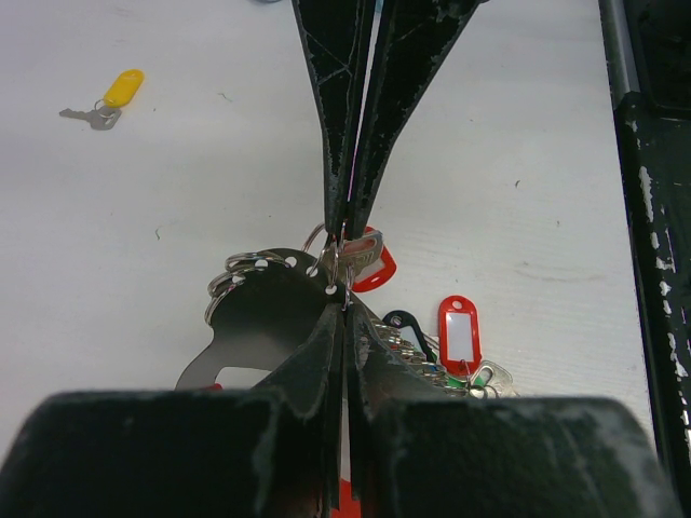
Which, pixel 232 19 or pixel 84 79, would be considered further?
pixel 232 19

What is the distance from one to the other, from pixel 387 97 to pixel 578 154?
261 millimetres

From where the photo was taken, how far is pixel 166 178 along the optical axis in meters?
0.308

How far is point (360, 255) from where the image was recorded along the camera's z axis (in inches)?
5.92

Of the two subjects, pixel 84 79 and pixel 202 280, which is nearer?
pixel 202 280

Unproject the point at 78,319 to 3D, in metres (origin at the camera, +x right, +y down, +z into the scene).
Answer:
(-0.168, 0.038, 0.256)

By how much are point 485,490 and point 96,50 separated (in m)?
0.484

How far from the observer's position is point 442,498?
29 mm

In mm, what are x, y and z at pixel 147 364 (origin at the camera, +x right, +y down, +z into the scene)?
(-118, 61, 240)

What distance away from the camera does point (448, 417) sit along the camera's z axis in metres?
0.032

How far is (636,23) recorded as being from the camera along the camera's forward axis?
361 millimetres

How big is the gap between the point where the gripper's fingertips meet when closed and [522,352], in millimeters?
134

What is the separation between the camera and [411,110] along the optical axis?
3.92 inches

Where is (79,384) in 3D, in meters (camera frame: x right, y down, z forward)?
(-0.155, 0.072, 0.236)

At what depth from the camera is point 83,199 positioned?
30.2cm

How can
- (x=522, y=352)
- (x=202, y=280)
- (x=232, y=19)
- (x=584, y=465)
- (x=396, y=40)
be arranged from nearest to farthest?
(x=584, y=465)
(x=396, y=40)
(x=522, y=352)
(x=202, y=280)
(x=232, y=19)

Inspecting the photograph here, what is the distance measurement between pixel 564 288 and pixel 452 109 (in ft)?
0.536

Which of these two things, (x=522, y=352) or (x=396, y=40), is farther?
(x=522, y=352)

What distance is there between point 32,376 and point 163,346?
7.5 cm

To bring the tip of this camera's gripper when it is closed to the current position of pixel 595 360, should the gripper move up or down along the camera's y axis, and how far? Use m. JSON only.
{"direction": "down", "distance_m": 0.038}

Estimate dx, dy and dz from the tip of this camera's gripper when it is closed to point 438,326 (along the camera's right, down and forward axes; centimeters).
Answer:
(5.2, 2.0, 9.5)

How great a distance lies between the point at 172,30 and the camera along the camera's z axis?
1.304 feet

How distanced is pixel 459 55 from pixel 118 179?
295 millimetres

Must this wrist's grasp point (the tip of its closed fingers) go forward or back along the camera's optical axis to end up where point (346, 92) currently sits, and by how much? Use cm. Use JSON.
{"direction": "back", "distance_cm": 5.2}

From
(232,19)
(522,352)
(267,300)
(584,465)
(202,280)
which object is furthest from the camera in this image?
(232,19)

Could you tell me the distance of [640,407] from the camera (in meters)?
0.219

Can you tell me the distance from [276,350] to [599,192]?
0.252 metres
